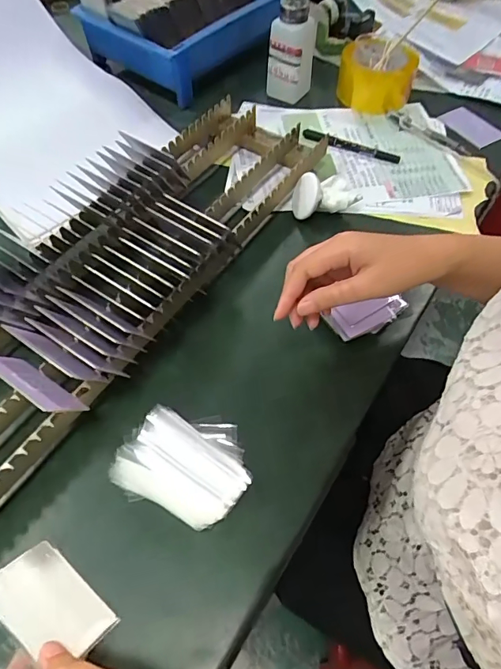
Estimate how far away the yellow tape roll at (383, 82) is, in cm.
68.3
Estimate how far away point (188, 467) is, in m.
0.375
